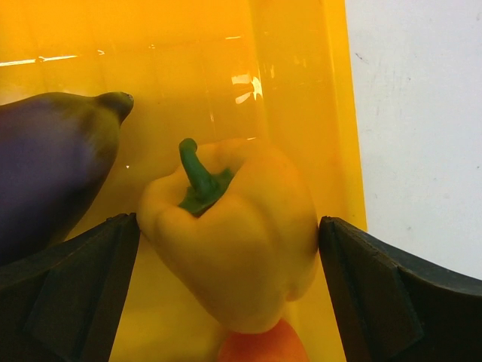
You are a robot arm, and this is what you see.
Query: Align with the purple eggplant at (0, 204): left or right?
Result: left
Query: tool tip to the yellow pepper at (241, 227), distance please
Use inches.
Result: 1.3 inches
